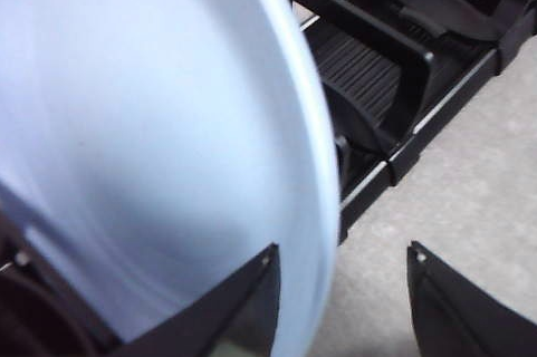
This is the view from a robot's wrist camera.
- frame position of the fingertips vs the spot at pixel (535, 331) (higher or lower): higher
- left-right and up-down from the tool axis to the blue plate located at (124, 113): 0.082 m to the left, 0.021 m up
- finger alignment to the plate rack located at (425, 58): 0.038 m to the right, 0.033 m up
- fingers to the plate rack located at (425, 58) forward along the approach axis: 0.121 m
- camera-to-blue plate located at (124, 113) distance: 0.189 m
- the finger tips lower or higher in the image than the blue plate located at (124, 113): lower
